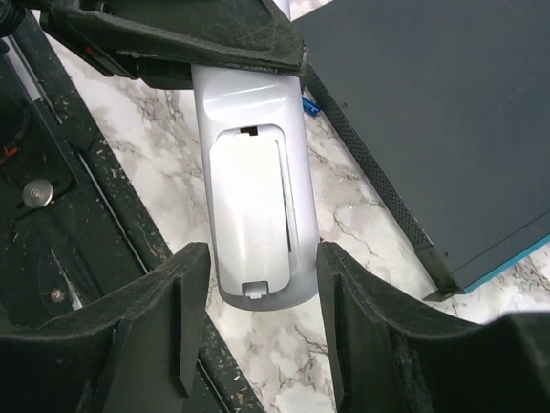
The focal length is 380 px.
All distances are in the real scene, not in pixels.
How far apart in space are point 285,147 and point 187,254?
2.21 inches

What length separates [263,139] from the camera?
0.478ft

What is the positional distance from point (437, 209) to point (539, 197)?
0.09 metres

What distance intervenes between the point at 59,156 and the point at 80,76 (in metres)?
0.09

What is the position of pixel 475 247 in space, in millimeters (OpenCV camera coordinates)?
(165, 33, 306)

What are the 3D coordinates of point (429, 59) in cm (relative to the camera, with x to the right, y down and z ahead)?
(14.3, -13.6, 34.3)

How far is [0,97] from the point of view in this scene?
13.61 inches

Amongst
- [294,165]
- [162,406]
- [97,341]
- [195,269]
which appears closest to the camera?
[97,341]

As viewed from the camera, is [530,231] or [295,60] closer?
[295,60]

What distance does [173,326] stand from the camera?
9.6 cm

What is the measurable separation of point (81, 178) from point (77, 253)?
0.247 feet

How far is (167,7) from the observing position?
13.7 cm

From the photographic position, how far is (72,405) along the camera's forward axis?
0.184ft

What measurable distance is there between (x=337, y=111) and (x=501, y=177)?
0.15 meters

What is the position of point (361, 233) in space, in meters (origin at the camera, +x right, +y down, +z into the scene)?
(0.082, 0.026, 0.354)

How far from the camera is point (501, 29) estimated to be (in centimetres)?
34.9

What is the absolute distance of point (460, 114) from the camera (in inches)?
13.04

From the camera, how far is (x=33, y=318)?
0.34 metres

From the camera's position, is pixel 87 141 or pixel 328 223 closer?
pixel 328 223

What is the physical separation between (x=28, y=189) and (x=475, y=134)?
423mm

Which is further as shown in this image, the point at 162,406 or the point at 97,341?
the point at 162,406

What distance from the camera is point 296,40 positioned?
13.8 cm

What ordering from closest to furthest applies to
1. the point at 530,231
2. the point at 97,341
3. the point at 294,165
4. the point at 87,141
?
the point at 97,341
the point at 294,165
the point at 530,231
the point at 87,141
